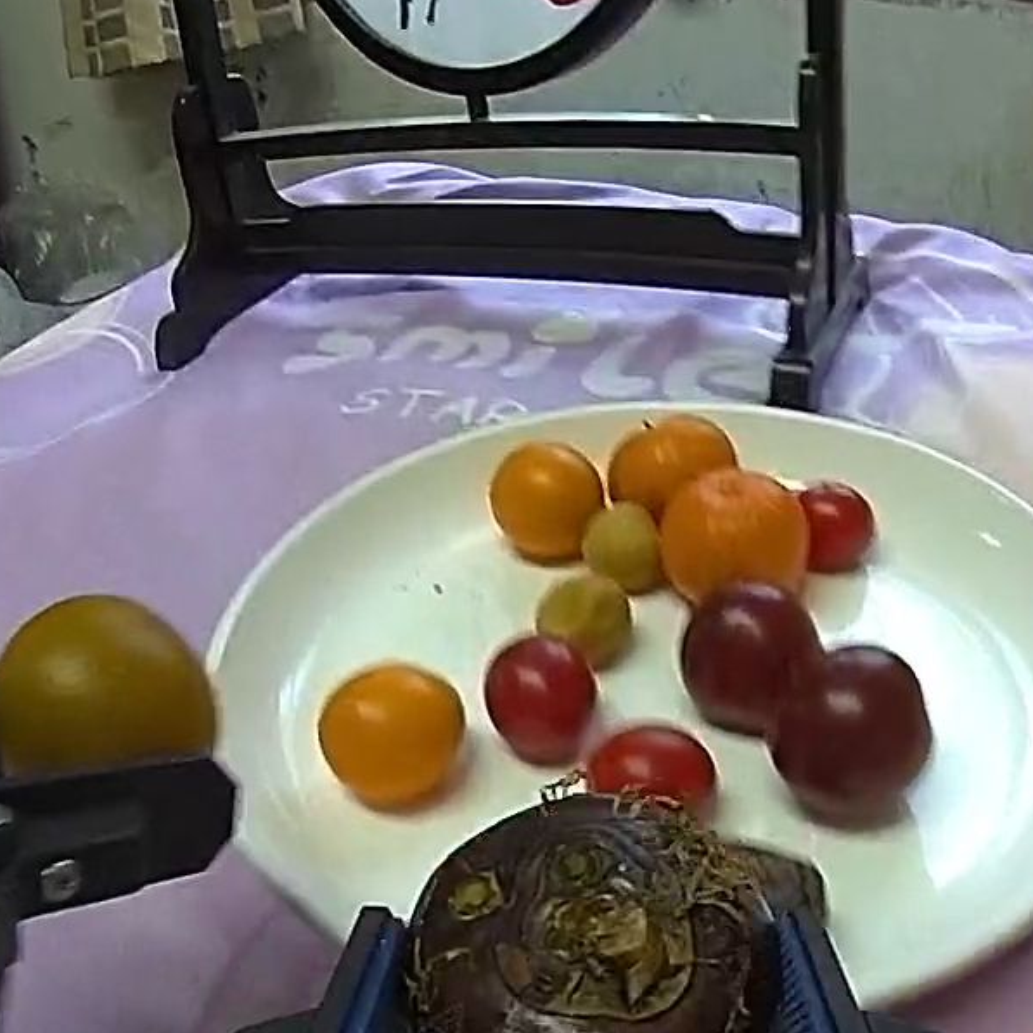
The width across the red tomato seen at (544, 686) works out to 2.9 cm.
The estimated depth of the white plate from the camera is 31.1 cm.
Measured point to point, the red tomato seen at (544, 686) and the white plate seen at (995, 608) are 14.3 cm apart.
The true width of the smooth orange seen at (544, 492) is 3.6 cm.
